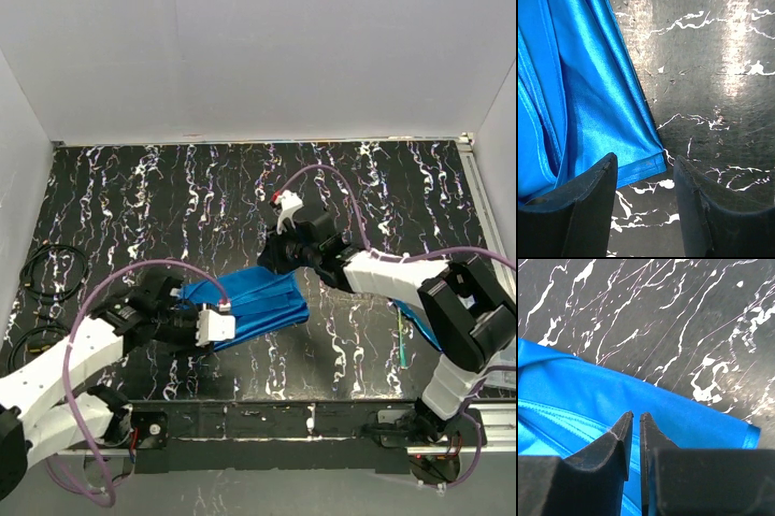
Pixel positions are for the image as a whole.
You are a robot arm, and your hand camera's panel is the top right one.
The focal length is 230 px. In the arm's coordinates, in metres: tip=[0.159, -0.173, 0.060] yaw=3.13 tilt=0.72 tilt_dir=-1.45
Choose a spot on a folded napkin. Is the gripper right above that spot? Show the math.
Folded napkin: pixel (532, 80)
Where the gripper would land: (650, 144)
Offset right in the image ≈ -0.103 m
Offset up in the image ≈ 0.052 m
Image right, in the arm's axes = (cos(yaw), sin(yaw)) = (cos(3.13), sin(3.13)) = (-1.000, 0.012)
Image up, in the arm's axes = (-sin(yaw), cos(yaw)) = (-0.012, -1.000)
Move = offset right × image right + offset up × image up = -0.103 × (-1.000, 0.012) + 0.052 × (-0.012, -1.000) = (0.102, -0.053) m
Target = tip + move = (0.159, -0.173) + (0.102, -0.053) = (0.261, -0.226) m
Distance to move = √(0.102² + (-0.053)²) = 0.115 m
Lined up (within 0.02 m)? 0.115 ≥ 0.02, so no
